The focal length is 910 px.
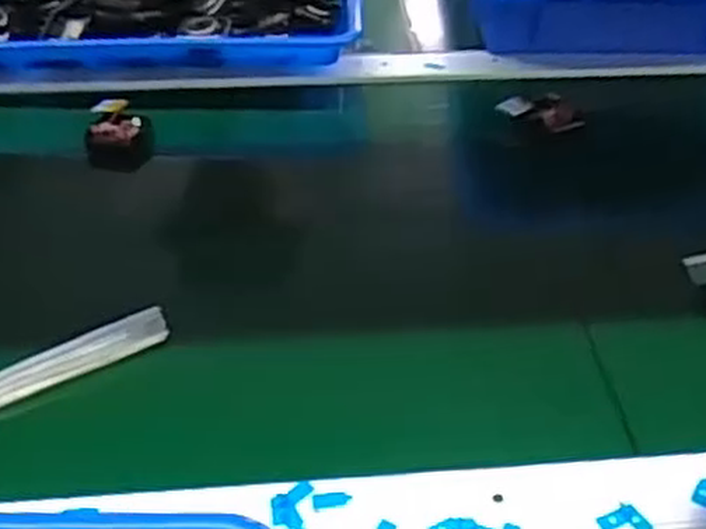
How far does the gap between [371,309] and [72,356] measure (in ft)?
2.407

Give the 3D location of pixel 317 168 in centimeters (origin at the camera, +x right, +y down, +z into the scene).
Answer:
(-4.4, -12.0, 113.3)

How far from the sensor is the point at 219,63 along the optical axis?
2.219 ft

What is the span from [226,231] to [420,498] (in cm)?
78.9

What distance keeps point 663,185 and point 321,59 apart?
33.2 cm

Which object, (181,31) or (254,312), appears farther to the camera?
(254,312)

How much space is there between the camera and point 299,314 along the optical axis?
1.175m

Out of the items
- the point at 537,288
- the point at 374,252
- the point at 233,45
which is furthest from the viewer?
the point at 374,252

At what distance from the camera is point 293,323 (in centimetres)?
117.6

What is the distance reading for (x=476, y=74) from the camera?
0.737 meters

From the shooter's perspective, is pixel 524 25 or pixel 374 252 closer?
pixel 524 25

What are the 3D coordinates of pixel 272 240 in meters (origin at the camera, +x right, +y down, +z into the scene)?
(-0.102, -0.031, 1.152)

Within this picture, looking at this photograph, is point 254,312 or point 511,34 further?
point 254,312

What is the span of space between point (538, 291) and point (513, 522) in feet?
1.332

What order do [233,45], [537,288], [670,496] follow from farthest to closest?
1. [537,288]
2. [233,45]
3. [670,496]

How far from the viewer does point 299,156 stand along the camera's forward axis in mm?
1128

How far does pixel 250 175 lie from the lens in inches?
44.40

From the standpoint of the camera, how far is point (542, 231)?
753 mm

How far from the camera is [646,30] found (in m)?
0.732

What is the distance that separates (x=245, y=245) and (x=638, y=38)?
0.576 metres

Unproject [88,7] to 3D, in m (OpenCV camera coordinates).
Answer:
(-0.201, -0.196, 0.700)

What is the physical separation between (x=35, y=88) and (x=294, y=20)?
0.206 metres

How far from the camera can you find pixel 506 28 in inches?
27.86
